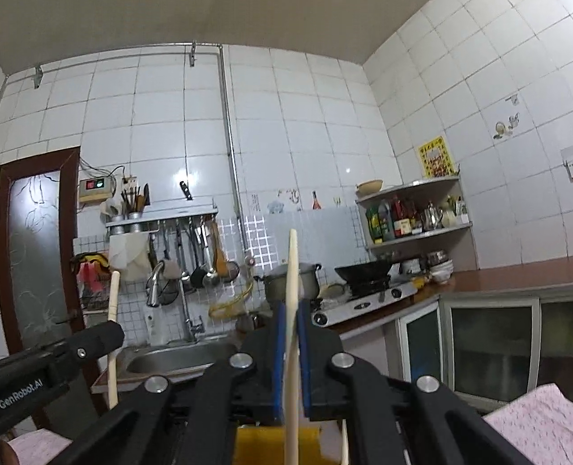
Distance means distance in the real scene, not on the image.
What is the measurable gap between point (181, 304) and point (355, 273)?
2.893 ft

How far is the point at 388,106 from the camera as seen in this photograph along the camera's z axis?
2023 mm

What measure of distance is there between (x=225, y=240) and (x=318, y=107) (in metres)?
1.193

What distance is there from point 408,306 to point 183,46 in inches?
85.33

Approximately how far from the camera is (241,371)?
72mm

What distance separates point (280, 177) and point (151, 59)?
125.9 cm

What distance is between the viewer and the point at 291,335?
0.113 m

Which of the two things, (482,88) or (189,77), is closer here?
(482,88)

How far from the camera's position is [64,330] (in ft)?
3.379

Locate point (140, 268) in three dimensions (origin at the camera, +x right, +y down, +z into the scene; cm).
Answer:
(-67.5, 16.7, 114.4)

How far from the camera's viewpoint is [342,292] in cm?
151.8

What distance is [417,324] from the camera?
1.116m

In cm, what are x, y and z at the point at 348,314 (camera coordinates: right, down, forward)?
(24.6, 33.0, 105.2)

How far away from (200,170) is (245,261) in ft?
1.890

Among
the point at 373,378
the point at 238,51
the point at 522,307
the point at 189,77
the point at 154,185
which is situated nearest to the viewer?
the point at 373,378

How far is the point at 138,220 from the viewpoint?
1206mm

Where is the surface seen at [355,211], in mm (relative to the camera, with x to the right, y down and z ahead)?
(465, -141, 1815)

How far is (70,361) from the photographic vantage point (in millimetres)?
90

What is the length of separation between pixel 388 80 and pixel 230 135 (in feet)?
4.733

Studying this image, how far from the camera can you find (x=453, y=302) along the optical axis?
3.631 feet

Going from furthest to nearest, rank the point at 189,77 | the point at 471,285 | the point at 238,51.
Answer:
the point at 238,51
the point at 189,77
the point at 471,285

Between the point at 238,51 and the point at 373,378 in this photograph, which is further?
the point at 238,51
